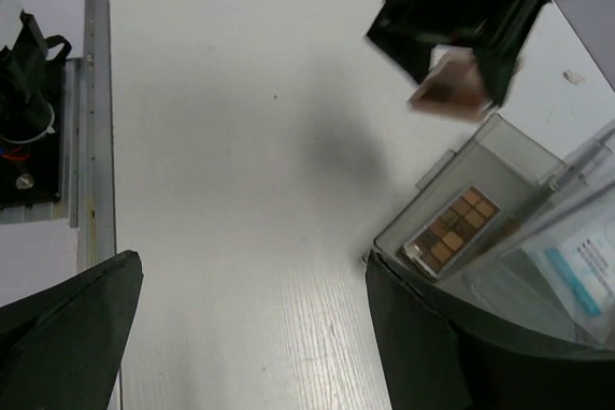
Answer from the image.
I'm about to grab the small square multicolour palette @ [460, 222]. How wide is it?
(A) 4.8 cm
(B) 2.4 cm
(A) 4.8 cm
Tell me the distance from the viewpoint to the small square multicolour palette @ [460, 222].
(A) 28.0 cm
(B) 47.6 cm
(B) 47.6 cm
